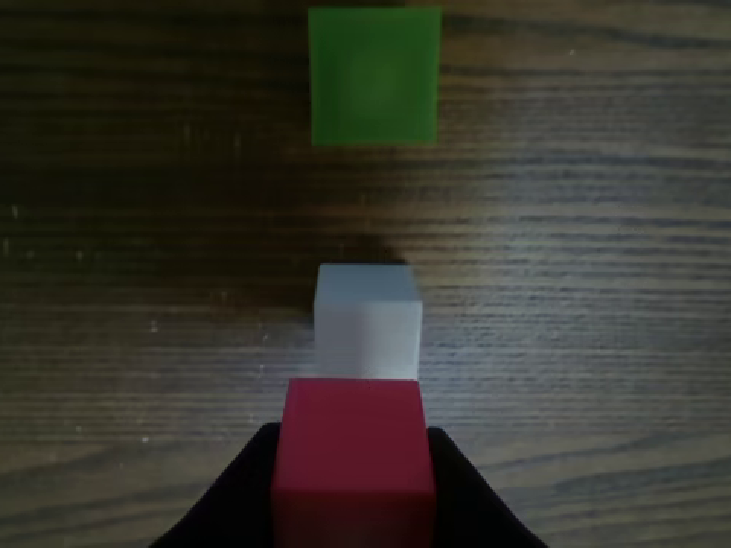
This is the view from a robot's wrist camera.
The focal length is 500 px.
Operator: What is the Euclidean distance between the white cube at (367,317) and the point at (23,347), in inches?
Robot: roughly 4.2 in
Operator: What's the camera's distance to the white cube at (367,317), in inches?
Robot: roughly 4.7 in
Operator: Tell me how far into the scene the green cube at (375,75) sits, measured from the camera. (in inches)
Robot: roughly 3.9 in
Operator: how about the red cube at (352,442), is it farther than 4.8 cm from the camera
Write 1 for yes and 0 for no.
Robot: 1
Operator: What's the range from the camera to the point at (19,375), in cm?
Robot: roughly 14.7 cm
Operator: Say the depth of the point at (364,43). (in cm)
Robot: roughly 9.6 cm
